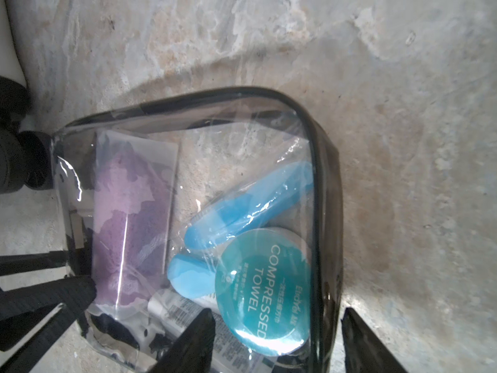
Operator: In top-left-origin pixel coordinates, is the y of the wheel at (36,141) minus the y of the blue lid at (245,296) negative or positive?
Robot: Negative.
Operator: To bring the camera into contact with one of the wheel or the blue lid, which needs more travel?
Robot: The wheel.
Operator: Suppose the wheel gets flicked horizontally so it crosses the whole picture before leaving. Does it go right or left?
Robot: Right.
Operator: From the wrist camera's view, on which side of the gripper, right or left, could another object sit while sharing the wheel's side?
Robot: Left.
Operator: Using screen coordinates where y increases downward, is the dy needed to move a cursor from the blue lid to the wheel positive or negative?
Robot: Negative.
